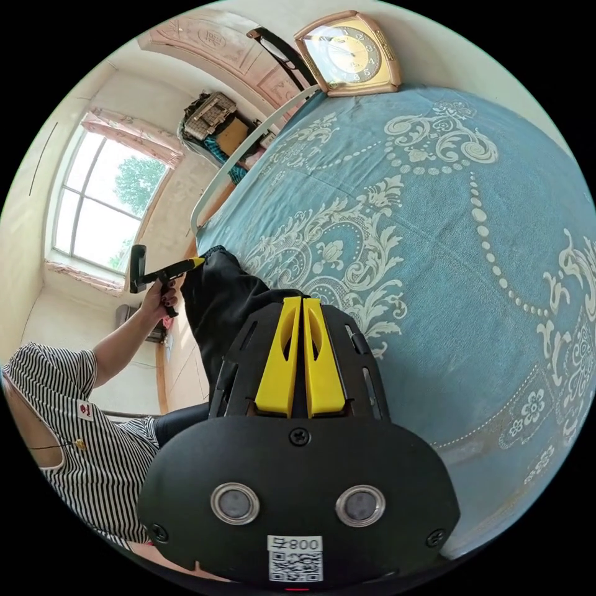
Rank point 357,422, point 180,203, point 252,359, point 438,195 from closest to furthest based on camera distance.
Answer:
point 357,422
point 252,359
point 438,195
point 180,203

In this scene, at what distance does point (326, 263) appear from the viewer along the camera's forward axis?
0.239 m

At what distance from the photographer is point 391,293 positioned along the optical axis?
17.6cm

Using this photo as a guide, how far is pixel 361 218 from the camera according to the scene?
22.0cm

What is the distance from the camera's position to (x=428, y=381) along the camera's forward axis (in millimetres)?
132

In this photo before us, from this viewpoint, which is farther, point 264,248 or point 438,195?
point 264,248

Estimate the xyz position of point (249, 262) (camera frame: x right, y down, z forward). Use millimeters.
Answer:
(-108, -85, 353)

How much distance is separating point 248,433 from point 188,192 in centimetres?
293.7

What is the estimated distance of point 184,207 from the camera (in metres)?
2.023

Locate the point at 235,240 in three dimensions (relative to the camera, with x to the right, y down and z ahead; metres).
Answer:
(-0.169, -0.164, 0.420)

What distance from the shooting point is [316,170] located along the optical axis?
12.08 inches

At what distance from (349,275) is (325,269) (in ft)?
0.124

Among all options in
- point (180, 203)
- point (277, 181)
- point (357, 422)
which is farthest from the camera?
point (180, 203)

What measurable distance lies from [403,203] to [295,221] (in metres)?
0.187

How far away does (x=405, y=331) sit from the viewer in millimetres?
158

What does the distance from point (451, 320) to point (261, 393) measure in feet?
0.581

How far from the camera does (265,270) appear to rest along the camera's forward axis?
12.43 inches

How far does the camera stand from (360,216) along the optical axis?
222mm

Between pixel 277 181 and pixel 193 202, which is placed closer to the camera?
pixel 277 181

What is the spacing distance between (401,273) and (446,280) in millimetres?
50

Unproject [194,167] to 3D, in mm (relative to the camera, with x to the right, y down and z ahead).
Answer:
(-1448, -1857, 1683)

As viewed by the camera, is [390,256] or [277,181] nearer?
[390,256]

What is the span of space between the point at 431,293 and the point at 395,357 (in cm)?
7.5
